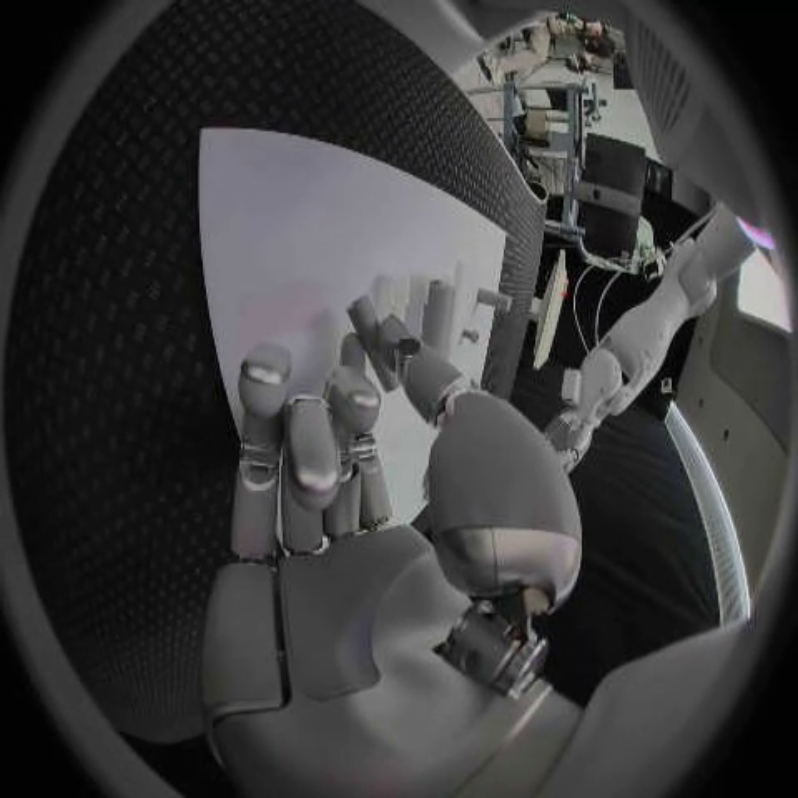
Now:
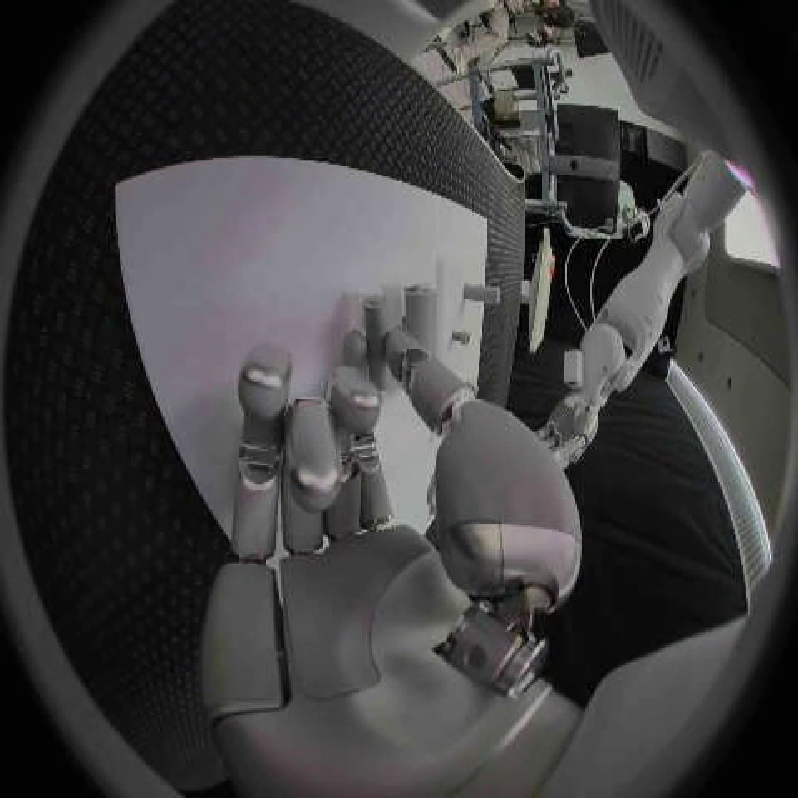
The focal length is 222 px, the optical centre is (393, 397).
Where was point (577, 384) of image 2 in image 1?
[574, 402]
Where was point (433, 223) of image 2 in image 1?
[455, 228]
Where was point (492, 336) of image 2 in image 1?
[499, 345]
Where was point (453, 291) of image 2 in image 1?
[467, 295]
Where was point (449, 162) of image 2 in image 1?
[476, 173]
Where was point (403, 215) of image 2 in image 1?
[430, 216]
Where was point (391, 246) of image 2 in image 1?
[417, 243]
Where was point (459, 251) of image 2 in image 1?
[476, 258]
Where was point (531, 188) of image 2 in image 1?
[552, 209]
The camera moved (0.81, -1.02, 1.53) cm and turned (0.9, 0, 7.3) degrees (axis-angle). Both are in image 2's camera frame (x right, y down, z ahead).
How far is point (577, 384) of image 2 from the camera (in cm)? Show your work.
In image 1: (574, 402)
Lens distortion: too large to triangulate
Depth by eye: about 32.0 cm
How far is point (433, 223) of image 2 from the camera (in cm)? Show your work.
In image 1: (455, 228)
Lens distortion: too large to triangulate
Depth by eye: about 18.5 cm
